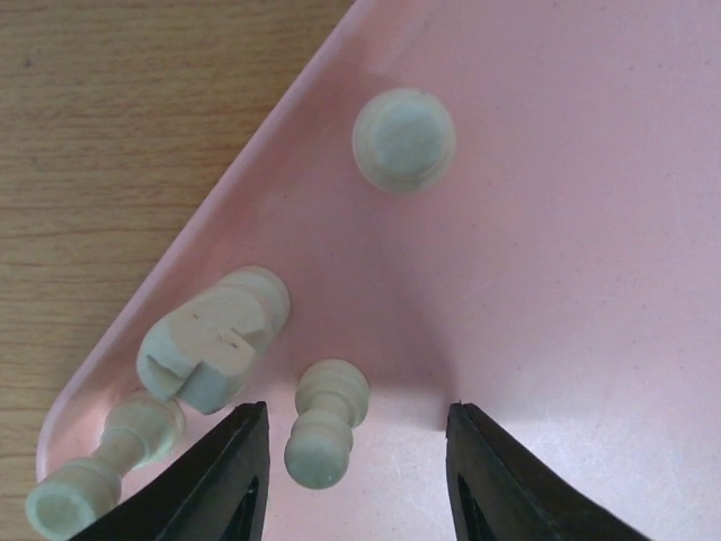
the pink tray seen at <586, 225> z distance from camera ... 8.8 cm
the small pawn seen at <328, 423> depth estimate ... 8.1 cm
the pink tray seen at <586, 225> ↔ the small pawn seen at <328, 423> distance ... 6.4 cm
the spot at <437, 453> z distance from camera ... 10.3 cm
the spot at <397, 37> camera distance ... 8.2 cm
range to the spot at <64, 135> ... 9.5 cm
